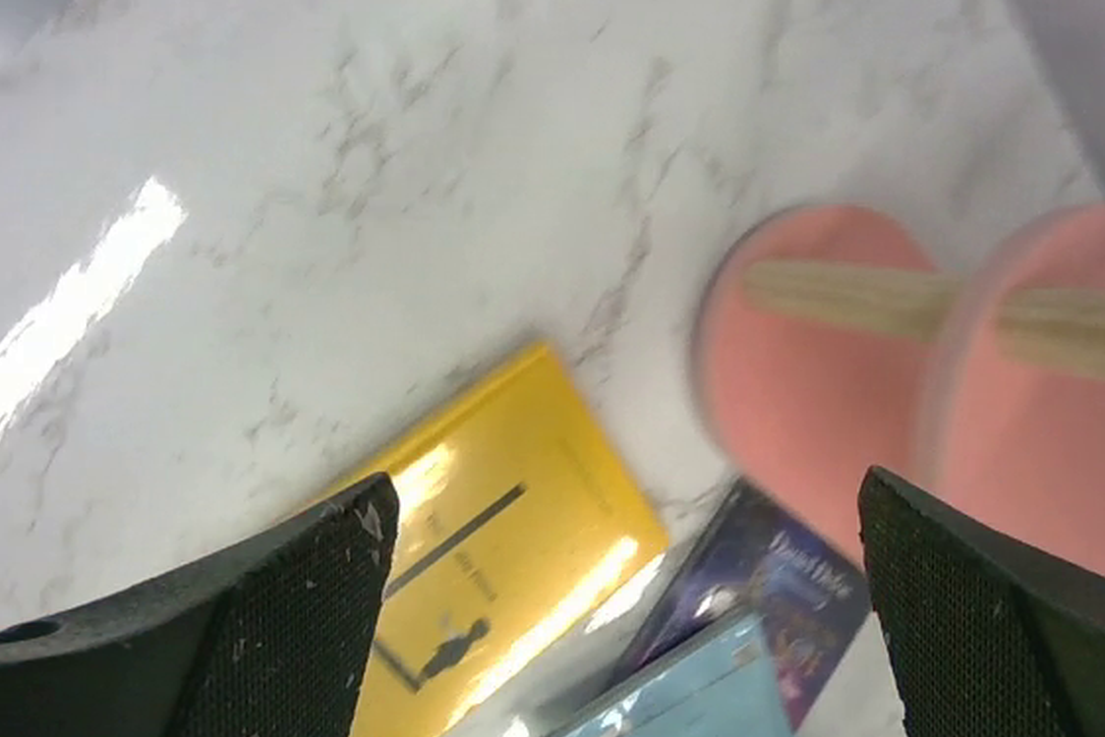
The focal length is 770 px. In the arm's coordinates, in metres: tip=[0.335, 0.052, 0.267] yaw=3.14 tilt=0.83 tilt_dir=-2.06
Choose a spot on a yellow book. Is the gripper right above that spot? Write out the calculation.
Yellow book: at (527, 521)
Going straight down, the gripper lands at: (391, 352)
Gap right in the image ≈ 0.063 m
Gap up in the image ≈ -0.093 m
Image right, in the arm's axes = (cos(yaw), sin(yaw)) = (cos(3.14), sin(3.14)) = (-1.000, 0.002)
Image up, in the arm's axes = (-sin(yaw), cos(yaw)) = (-0.002, -1.000)
Move = gap right × image right + gap up × image up = 0.063 × (-1.000, 0.002) + (-0.093) × (-0.002, -1.000) = (-0.063, 0.093) m
Goal = tip + move = (0.335, 0.052) + (-0.063, 0.093) = (0.272, 0.145) m
Length of the move = √((-0.063)² + 0.093²) = 0.112 m
Lined up (within 0.02 m)? 0.112 ≥ 0.02, so no
